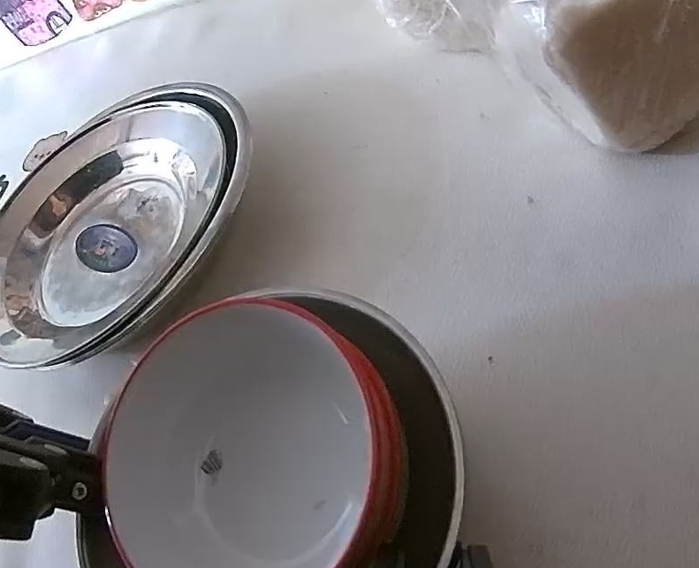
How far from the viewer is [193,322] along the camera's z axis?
17.9cm

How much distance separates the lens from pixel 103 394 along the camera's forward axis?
11.10 inches

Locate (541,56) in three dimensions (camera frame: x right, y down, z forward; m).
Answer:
(0.066, -0.085, 0.220)

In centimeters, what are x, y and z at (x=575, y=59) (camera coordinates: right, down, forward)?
(7.6, -8.2, 21.2)

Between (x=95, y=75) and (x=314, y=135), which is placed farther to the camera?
(x=95, y=75)

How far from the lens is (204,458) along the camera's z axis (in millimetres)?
176

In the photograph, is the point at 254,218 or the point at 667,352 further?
the point at 254,218

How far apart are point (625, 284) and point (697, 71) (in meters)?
0.094

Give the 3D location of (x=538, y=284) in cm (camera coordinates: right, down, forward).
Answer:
(6.9, -0.1, 23.5)

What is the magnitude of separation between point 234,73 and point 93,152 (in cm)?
9.6

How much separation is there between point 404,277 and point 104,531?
0.146 metres

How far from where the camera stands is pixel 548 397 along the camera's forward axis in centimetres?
21.0

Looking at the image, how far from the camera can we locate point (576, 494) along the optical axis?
0.189 meters

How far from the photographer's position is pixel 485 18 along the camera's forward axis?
287 millimetres

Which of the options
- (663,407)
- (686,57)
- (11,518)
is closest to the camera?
(11,518)

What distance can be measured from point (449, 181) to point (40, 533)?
23.9 cm

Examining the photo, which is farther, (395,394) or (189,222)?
(189,222)

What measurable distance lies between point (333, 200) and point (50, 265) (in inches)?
6.40

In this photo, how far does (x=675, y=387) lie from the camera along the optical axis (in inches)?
7.71

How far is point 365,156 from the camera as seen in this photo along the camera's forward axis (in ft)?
0.993

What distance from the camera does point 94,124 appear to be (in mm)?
351

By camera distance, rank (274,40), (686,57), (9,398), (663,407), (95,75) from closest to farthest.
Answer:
(663,407) → (686,57) → (9,398) → (274,40) → (95,75)

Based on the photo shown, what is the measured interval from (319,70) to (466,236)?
15.2 centimetres
